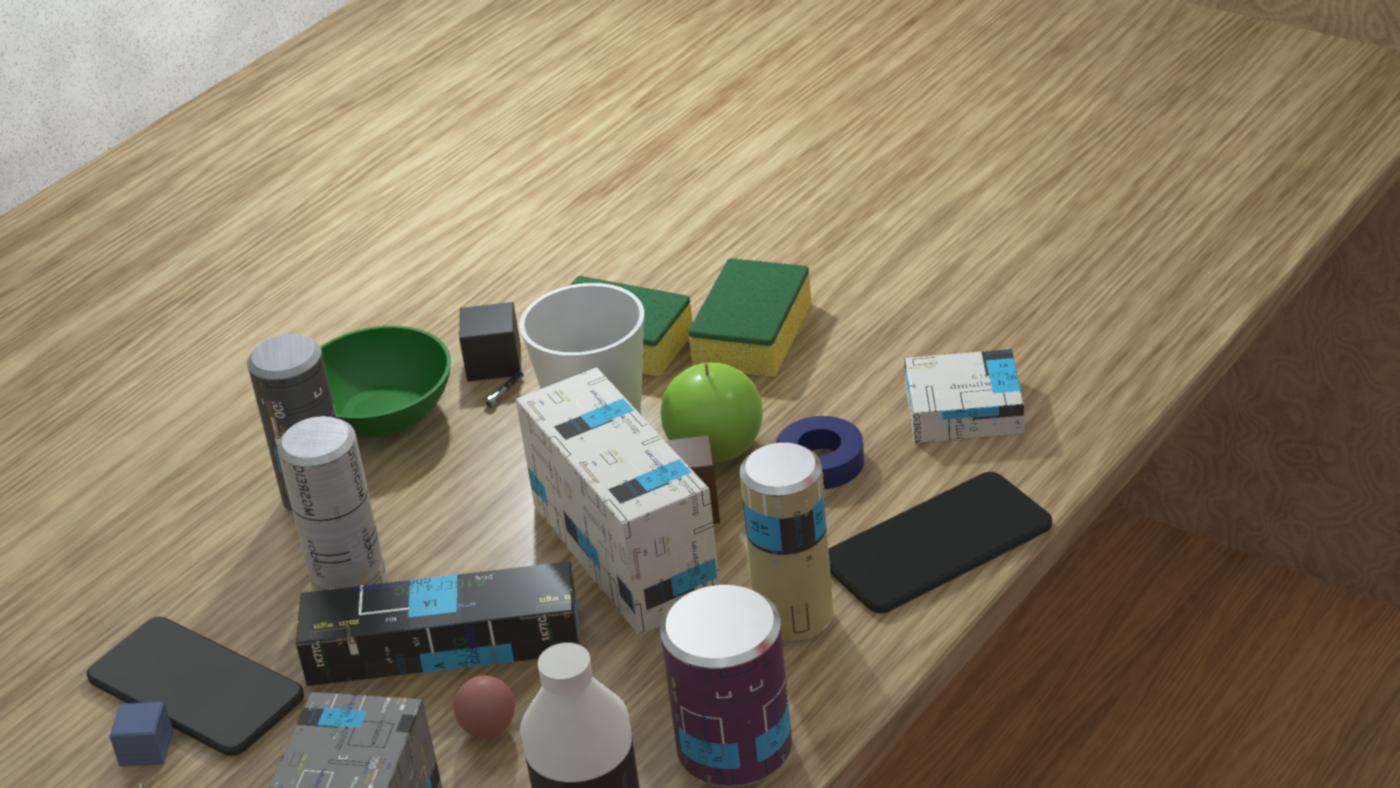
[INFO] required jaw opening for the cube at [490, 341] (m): 0.05
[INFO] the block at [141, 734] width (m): 0.04
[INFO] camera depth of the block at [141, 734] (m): 1.52
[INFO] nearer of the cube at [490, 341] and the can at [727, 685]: can
